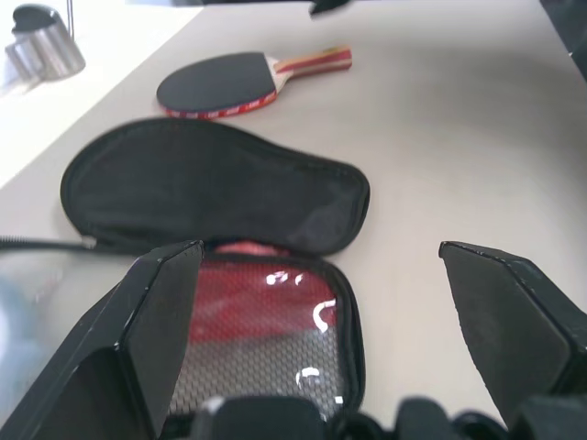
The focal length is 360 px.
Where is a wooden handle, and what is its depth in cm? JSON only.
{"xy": [337, 59], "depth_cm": 42.9}
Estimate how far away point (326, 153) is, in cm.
32.8
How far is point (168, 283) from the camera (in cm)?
7.6
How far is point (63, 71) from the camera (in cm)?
57.6
